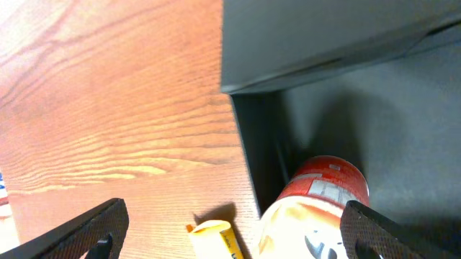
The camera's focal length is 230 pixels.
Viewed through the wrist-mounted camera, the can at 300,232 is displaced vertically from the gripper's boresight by 3.7 centimeters down.
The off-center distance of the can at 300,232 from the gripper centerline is 3.9 centimeters to the right.
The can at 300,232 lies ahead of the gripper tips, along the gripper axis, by 2.1 centimeters.
